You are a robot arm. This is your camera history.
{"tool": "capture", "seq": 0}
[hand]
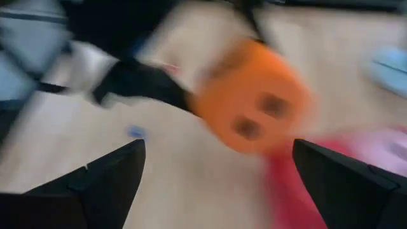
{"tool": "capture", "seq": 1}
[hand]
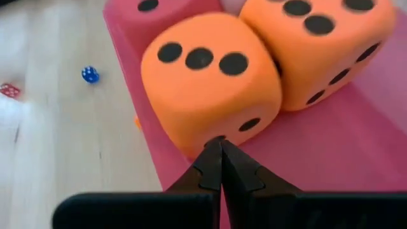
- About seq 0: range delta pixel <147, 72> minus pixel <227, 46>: -0.247 m
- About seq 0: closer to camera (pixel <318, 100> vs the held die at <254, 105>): The held die at <254, 105>
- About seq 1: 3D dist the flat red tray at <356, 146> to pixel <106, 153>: 0.218 m
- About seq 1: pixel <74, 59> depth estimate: 0.274 m
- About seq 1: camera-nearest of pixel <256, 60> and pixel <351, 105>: Pixel <256, 60>
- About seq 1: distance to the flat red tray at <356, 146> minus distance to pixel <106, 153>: -0.045 m
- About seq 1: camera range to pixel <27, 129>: 0.238 m
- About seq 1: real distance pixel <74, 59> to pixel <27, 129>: 0.103 m
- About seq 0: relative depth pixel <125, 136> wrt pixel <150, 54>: -0.091 m
